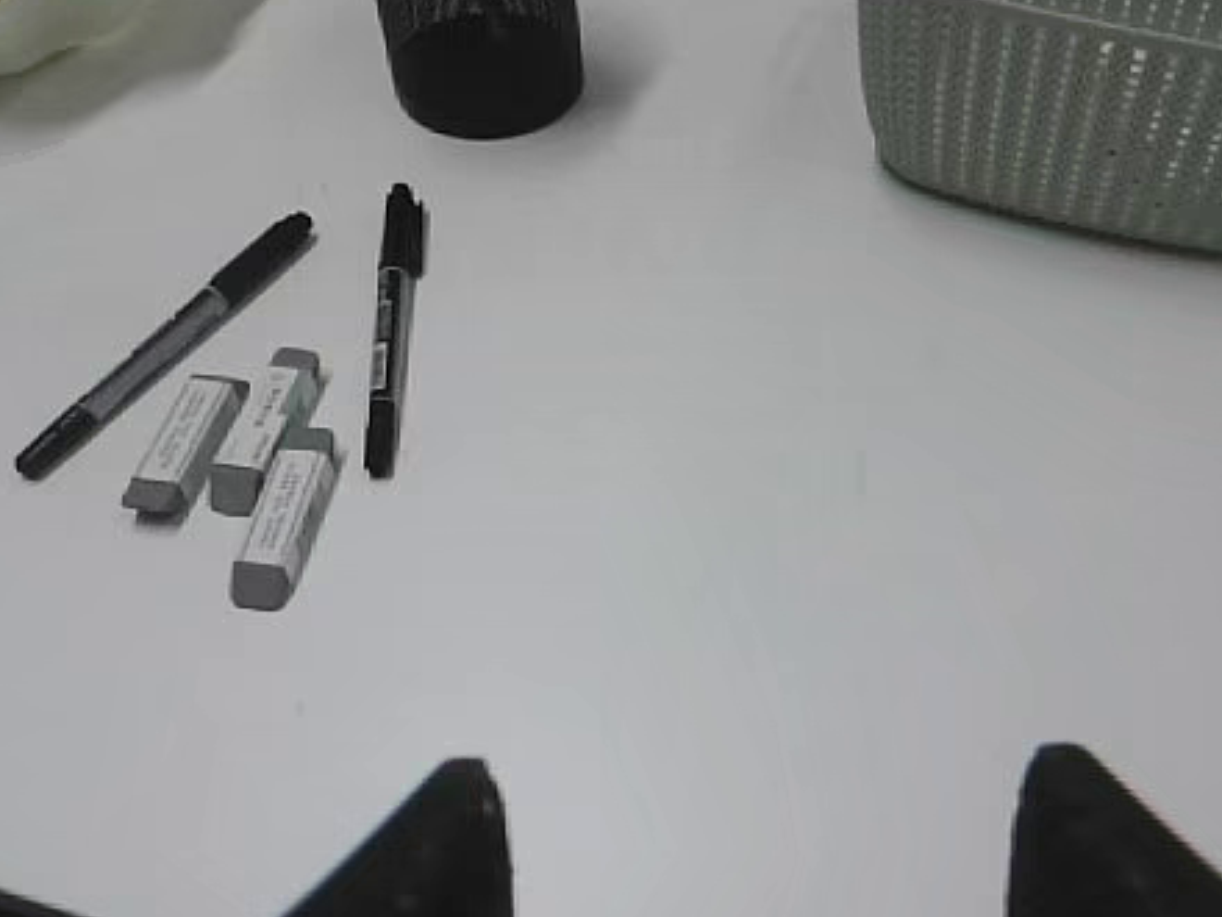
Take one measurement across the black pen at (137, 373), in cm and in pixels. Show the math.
Actual size ≈ 13.6 cm
Edge pixels: (25, 474), (309, 218)
Size in the image = √((309 - 25)² + (474 - 218)²) = 382 px
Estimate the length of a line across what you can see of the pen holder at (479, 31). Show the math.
Actual size ≈ 7.4 cm
Edge pixels: (387, 50), (579, 50)
Size in the image = 579 - 387 = 192 px
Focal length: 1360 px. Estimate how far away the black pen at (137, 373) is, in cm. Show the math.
Depth = focal length · actual size / size in the image = 1360 · 13.6 / 382 = 48.4 cm
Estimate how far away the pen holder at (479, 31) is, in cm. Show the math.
Depth = focal length · actual size / size in the image = 1360 · 7.4 / 192 = 52.4 cm
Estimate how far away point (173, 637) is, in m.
0.401
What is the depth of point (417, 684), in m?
0.394
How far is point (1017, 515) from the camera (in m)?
0.440
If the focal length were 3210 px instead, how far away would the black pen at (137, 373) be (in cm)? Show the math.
Depth = focal length · actual size / size in the image = 3210 · 13.6 / 382 = 114.3 cm
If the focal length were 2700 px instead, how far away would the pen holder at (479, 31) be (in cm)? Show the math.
Depth = focal length · actual size / size in the image = 2700 · 7.4 / 192 = 104.1 cm
